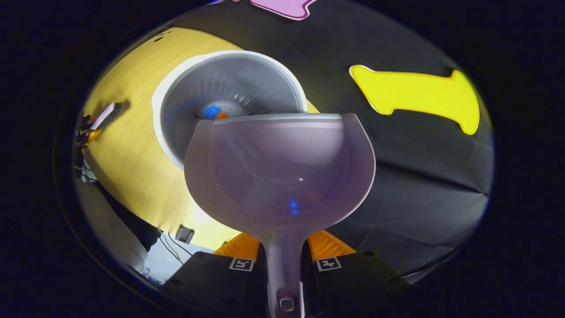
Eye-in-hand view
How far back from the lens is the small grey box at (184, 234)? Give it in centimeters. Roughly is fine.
about 31 cm
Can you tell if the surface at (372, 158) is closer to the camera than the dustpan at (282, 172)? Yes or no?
yes
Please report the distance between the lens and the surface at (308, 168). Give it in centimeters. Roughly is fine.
about 17 cm
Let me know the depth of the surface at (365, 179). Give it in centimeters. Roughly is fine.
about 13 cm
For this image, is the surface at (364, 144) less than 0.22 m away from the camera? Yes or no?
yes
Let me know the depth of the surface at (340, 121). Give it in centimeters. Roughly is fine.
about 16 cm
